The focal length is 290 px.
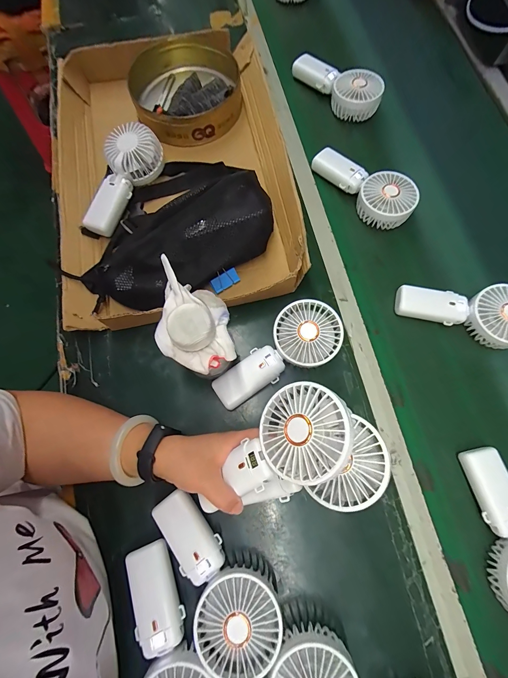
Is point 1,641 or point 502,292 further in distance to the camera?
point 502,292

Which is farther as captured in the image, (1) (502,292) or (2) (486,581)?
(1) (502,292)

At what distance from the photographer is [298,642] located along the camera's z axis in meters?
0.286

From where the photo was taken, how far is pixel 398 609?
326 millimetres

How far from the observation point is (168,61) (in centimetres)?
52.7

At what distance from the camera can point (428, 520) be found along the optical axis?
0.353m

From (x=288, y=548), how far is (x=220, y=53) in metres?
0.789

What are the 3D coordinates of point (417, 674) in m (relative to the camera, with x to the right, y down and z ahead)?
(0.172, 0.352, 0.305)

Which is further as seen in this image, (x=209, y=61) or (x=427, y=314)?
(x=209, y=61)

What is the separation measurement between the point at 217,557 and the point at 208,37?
2.553 feet

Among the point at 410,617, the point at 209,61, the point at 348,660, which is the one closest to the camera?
the point at 348,660

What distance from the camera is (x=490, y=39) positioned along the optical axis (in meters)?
0.562

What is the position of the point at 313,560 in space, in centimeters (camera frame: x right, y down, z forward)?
(7.0, 26.0, 34.1)

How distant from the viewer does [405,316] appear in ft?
1.413

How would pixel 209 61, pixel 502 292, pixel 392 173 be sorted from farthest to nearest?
pixel 209 61, pixel 392 173, pixel 502 292

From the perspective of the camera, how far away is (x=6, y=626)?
182 millimetres

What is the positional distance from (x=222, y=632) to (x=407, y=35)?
1006 mm

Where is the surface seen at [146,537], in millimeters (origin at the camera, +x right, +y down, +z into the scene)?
(-130, 239, 349)

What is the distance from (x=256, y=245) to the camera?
1.347 feet

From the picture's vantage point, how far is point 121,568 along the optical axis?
337 millimetres

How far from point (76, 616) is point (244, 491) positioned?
155mm

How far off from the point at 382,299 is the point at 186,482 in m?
0.370

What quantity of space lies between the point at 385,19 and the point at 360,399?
771 mm
